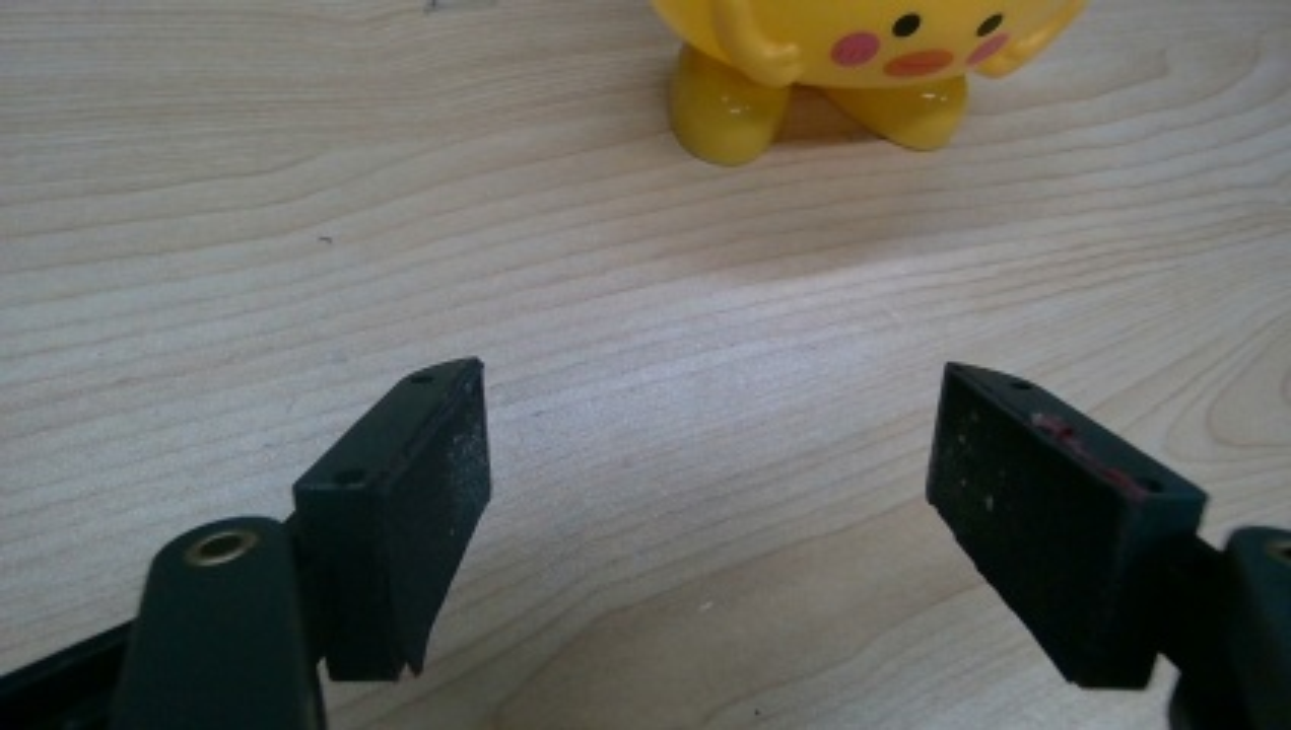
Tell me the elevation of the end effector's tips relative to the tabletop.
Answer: ~2.4 centimetres.
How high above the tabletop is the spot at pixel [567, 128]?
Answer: ~0.0 centimetres.
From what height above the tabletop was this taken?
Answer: ~12.5 centimetres.
